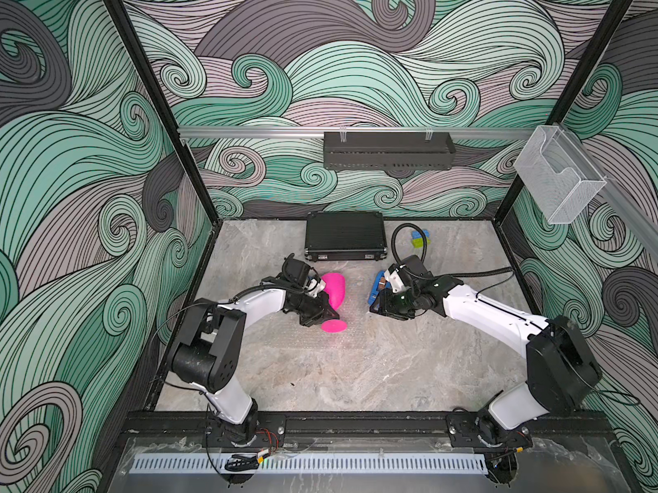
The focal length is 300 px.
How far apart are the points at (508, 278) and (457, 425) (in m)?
0.43
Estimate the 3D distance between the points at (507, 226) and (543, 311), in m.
0.37
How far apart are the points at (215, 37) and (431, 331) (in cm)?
102.9
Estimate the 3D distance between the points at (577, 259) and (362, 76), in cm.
81.7
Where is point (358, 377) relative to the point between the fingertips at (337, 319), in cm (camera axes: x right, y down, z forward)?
6.0, 15.2, -4.8
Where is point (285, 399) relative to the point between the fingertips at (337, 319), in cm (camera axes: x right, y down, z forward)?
-13.8, 19.6, -8.5
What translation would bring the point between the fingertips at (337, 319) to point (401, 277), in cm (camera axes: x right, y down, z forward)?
15.8, -14.4, -17.2
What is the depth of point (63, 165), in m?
0.61
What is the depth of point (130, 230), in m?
0.79
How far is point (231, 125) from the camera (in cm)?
97.6
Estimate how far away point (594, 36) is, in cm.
77.9
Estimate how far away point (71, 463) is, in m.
0.62
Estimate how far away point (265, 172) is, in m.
1.12
